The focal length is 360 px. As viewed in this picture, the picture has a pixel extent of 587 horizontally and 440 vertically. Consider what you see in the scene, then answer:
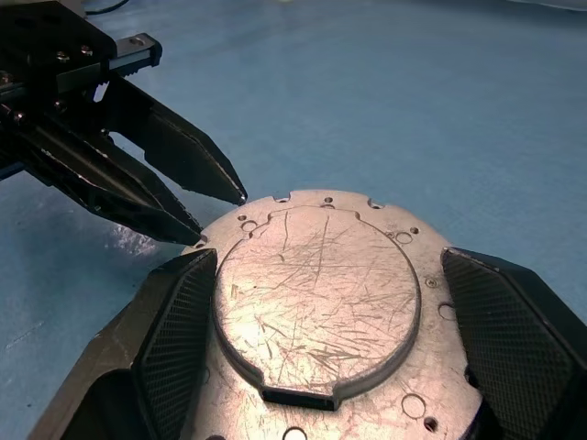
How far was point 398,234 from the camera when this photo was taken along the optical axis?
0.113 m

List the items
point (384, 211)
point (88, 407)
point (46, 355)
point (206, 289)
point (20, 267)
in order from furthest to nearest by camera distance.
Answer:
point (20, 267), point (46, 355), point (384, 211), point (206, 289), point (88, 407)

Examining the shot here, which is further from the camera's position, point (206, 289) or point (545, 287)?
point (206, 289)

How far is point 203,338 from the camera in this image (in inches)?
3.62

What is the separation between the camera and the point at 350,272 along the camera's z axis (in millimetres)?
99

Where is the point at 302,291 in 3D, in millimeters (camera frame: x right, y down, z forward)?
(3, 19, 97)

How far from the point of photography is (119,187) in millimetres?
117

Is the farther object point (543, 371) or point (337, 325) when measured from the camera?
point (337, 325)

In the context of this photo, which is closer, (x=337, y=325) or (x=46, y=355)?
(x=337, y=325)

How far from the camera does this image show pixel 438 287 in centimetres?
9.9

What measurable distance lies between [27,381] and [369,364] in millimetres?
158

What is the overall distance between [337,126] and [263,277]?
0.748ft

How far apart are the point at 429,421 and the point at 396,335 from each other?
0.72 inches

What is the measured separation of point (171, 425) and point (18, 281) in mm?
186

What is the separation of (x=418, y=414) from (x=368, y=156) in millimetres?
214

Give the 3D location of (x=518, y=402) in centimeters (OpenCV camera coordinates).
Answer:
(4.2, 3.4, 6.6)

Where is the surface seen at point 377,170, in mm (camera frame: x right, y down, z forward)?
(62, -35, 254)

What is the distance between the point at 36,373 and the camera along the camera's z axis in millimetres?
159

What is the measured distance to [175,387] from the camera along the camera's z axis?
74 millimetres

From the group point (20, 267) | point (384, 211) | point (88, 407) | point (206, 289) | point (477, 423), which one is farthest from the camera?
point (20, 267)

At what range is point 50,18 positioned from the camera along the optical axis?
13.3 cm

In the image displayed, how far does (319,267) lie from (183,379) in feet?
0.146

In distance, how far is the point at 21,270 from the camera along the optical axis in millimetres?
209
